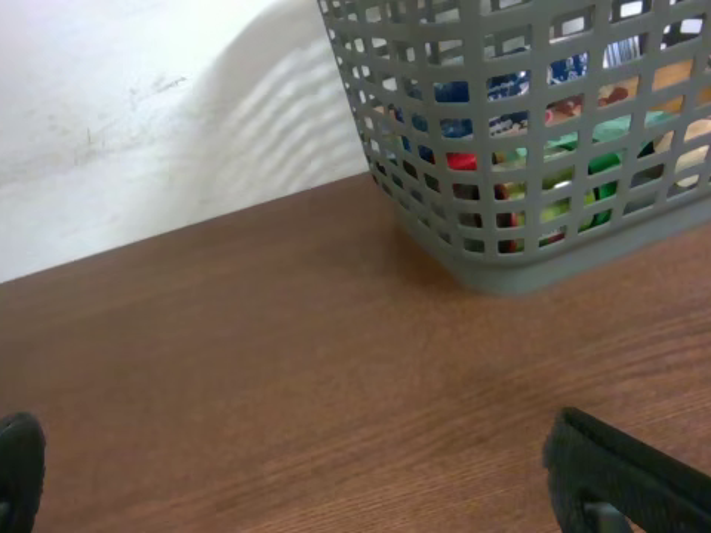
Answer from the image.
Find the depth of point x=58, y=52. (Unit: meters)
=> Estimated at 0.478 m.
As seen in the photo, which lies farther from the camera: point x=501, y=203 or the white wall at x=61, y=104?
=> The white wall at x=61, y=104, by depth.
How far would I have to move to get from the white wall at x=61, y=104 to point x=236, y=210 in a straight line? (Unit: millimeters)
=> Approximately 231 mm.
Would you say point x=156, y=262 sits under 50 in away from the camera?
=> yes
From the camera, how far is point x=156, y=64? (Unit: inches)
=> I'd say 20.0 in.
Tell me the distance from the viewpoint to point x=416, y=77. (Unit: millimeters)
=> It's about 295 mm away.
